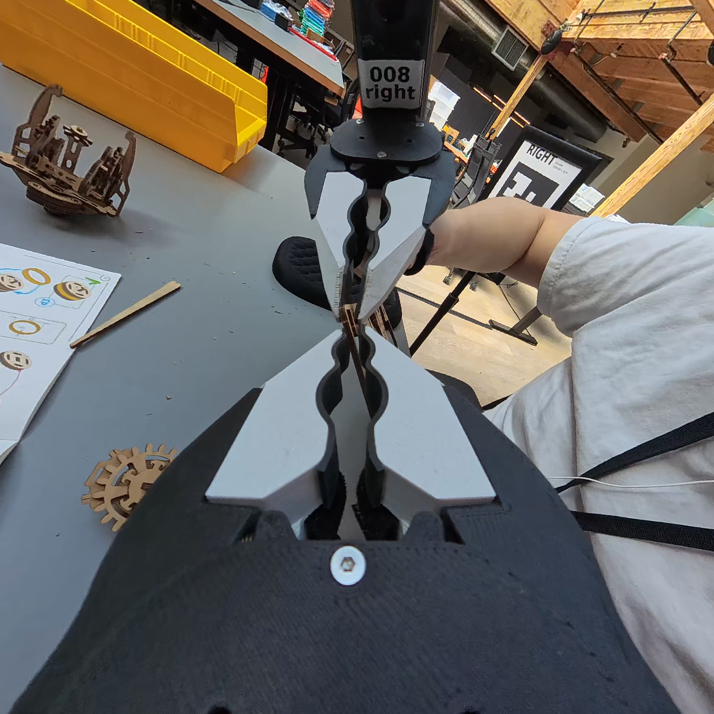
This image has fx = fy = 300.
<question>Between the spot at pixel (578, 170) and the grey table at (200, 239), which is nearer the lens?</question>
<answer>the grey table at (200, 239)</answer>
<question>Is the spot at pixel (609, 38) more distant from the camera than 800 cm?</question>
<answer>no</answer>
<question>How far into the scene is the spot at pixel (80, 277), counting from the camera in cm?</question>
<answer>23.8 cm</answer>
